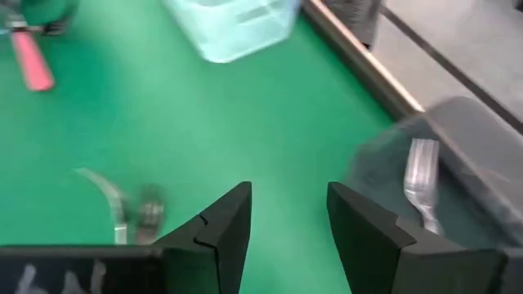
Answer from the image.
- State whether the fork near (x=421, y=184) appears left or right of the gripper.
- right
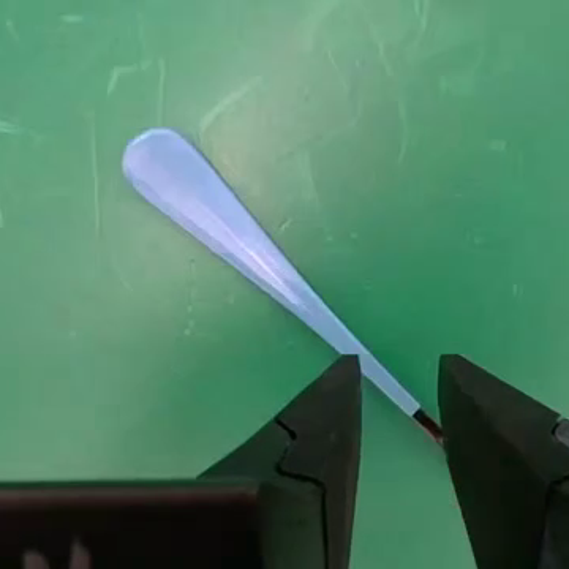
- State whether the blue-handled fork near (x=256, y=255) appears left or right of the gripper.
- left
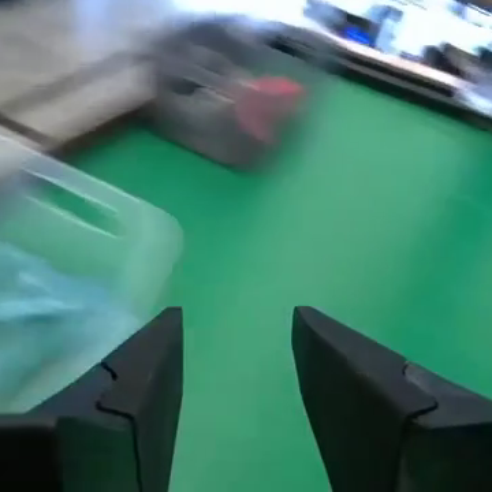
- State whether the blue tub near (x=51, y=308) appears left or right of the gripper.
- left
